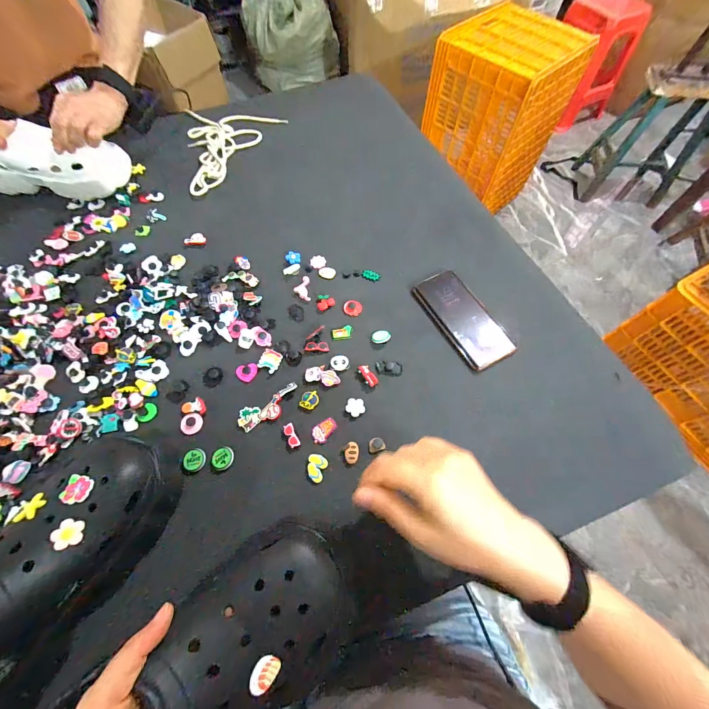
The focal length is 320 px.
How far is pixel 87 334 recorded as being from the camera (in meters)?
0.462

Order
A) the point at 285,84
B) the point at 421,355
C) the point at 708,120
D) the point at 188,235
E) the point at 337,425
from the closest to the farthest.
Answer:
the point at 337,425 → the point at 421,355 → the point at 188,235 → the point at 708,120 → the point at 285,84

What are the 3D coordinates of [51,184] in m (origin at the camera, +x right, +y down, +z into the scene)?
(-0.542, -0.304, 0.573)

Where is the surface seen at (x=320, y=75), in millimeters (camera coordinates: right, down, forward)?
(-212, -1743, 1998)

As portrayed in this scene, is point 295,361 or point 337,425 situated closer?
point 337,425

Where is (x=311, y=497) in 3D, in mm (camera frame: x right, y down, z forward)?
(-48, 161, 362)

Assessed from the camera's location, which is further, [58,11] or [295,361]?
[58,11]

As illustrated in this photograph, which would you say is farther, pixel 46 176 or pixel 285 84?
pixel 285 84

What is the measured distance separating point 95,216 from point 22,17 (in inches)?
12.12

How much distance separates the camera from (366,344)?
451 millimetres

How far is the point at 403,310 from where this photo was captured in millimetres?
473

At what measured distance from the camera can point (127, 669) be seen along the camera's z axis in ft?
0.691

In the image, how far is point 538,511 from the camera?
36.1cm

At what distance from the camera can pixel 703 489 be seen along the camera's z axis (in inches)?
41.54

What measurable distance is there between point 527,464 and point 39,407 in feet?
2.033

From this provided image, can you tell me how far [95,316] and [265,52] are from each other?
2257 millimetres

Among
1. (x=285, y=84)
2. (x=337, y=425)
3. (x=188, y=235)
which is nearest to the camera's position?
(x=337, y=425)

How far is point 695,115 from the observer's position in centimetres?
141.3

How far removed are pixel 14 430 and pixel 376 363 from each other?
1.509ft

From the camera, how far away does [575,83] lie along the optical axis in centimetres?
123.8

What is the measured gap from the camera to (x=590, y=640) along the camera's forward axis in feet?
0.815

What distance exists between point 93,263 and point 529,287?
69.7cm

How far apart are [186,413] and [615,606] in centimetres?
46.1
